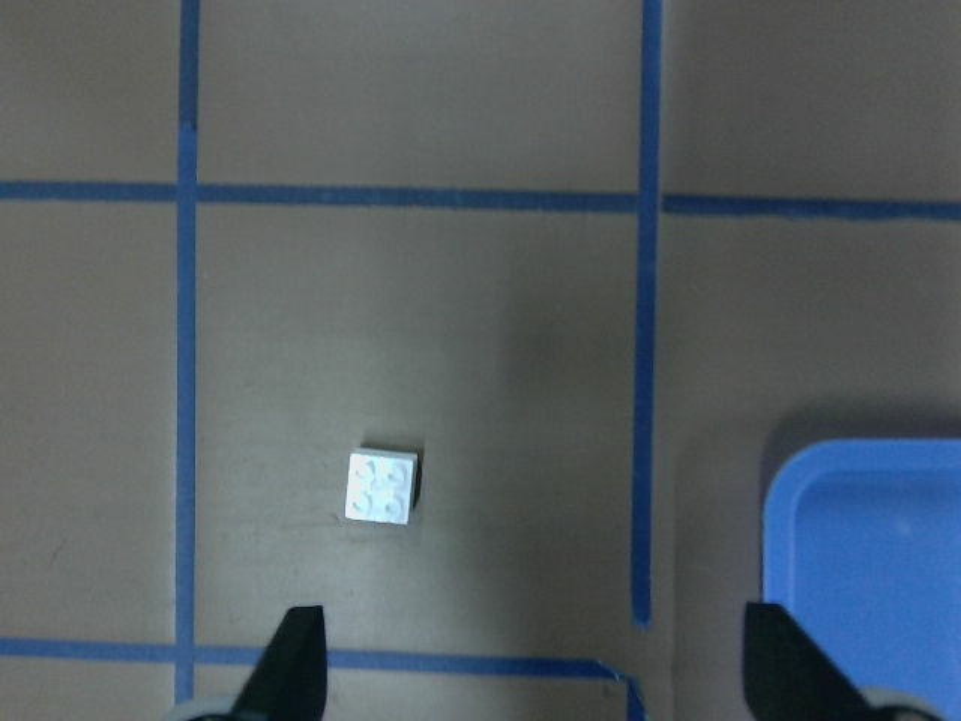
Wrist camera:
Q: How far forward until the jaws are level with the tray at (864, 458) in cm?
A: 16.7
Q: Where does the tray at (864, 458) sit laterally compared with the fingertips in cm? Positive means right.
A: 16.4
